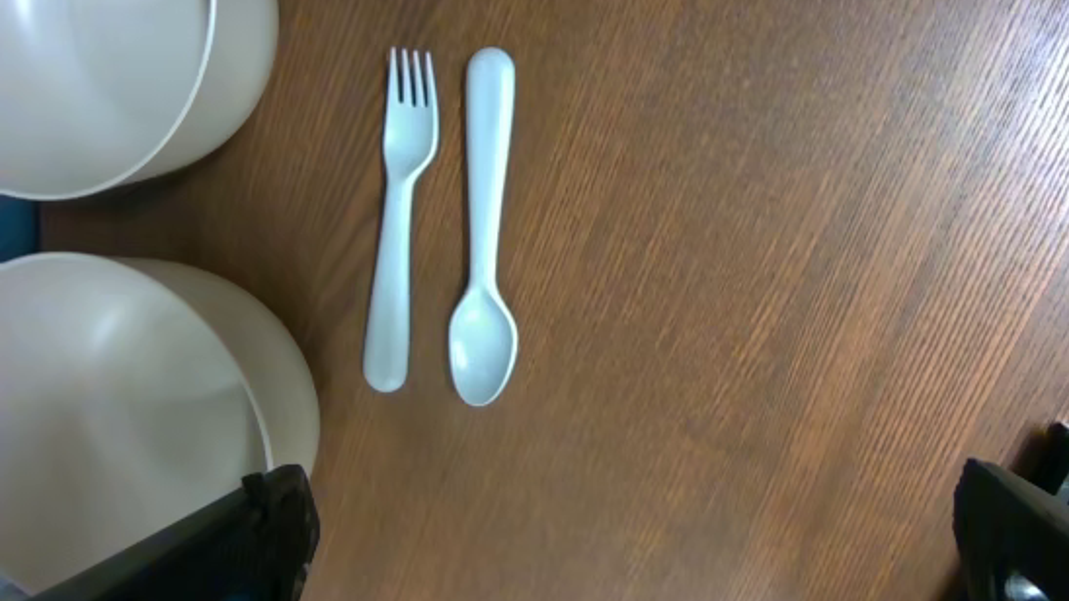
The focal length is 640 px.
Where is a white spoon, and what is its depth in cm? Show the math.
Pixel: (482, 326)
Edge pixels: (483, 49), (483, 404)
Apparent size = 404 - 49 = 355 px
Actual size ≈ 16.2 cm
Distance from the camera = focal length × actual size / apparent size = 640 × 16.2 / 355 = 29.2 cm
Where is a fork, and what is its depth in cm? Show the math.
Pixel: (410, 141)
Edge pixels: (388, 392), (417, 53)
Apparent size = √((417 - 388)² + (392 - 53)²) = 340 px
Actual size ≈ 16.0 cm
Distance from the camera = focal length × actual size / apparent size = 640 × 16.0 / 340 = 30.1 cm
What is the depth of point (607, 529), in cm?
31.2
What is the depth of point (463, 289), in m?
0.302
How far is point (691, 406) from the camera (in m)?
0.296
